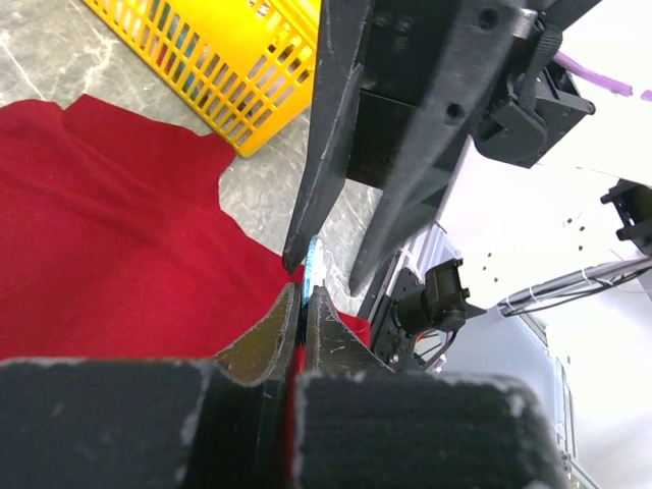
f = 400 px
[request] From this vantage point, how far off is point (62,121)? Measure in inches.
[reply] 16.2 in
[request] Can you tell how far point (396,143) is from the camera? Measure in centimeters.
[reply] 19.7 cm
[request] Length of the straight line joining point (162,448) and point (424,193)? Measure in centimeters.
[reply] 16.6 cm
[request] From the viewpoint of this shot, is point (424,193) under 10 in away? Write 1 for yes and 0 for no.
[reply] 1
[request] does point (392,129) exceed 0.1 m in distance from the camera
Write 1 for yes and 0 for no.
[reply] 1
